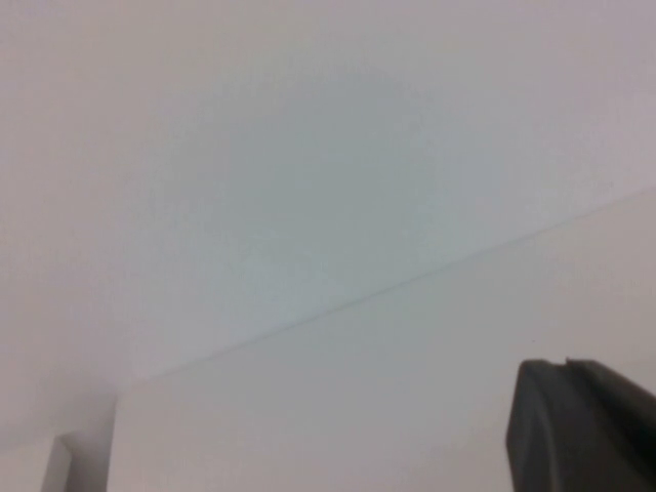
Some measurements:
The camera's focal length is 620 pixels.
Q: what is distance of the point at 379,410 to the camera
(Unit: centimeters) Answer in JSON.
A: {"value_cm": 53.2}
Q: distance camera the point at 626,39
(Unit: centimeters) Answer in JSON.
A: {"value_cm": 59.0}
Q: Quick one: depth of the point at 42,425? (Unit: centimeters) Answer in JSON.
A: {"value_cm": 66.1}
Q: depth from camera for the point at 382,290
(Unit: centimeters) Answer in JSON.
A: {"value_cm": 66.8}
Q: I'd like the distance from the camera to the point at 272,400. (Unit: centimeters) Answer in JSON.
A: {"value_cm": 58.9}
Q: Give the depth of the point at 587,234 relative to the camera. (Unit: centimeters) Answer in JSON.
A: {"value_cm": 64.4}
